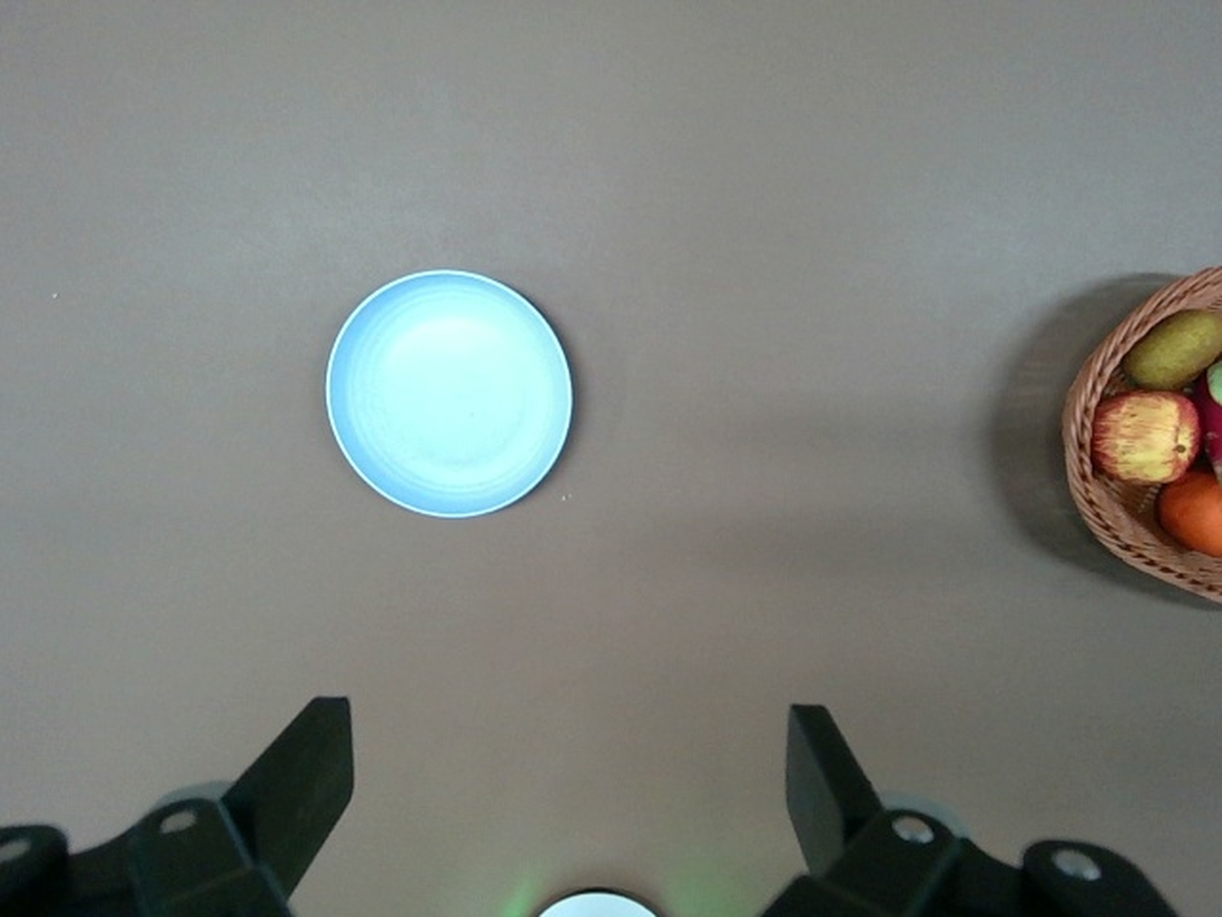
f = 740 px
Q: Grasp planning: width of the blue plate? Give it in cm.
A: 19.9
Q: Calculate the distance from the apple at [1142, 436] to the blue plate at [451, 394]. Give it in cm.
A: 52.6
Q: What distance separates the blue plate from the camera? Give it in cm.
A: 60.9
